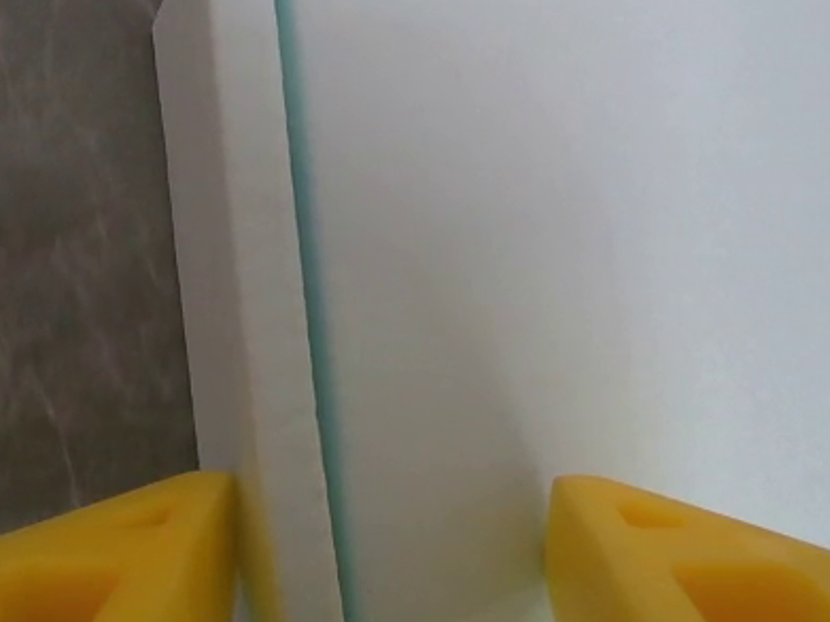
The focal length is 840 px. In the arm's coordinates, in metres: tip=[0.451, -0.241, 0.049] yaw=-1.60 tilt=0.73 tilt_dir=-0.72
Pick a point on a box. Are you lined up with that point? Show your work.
Box: pixel (650, 245)
Going straight down, the gripper lands at: (395, 512)
Offset right in the picture ≈ 0.034 m
Offset up in the picture ≈ 0.030 m
Picture right, in the arm's axes = (cos(yaw), sin(yaw)) = (cos(-1.60), sin(-1.60)) = (-0.029, -1.000)
Picture up, in the arm's axes = (-sin(yaw), cos(yaw)) = (1.000, -0.029)
Move = offset right × picture right + offset up × picture up = 0.034 × (-0.029, -1.000) + 0.030 × (1.000, -0.029) = (0.029, -0.035) m
New position = tip + move = (0.451, -0.241) + (0.029, -0.035) = (0.480, -0.276) m
Distance to move = √(0.029² + (-0.035)²) = 0.045 m
Lined up (within 0.02 m)? 0.045 ≥ 0.02, so no
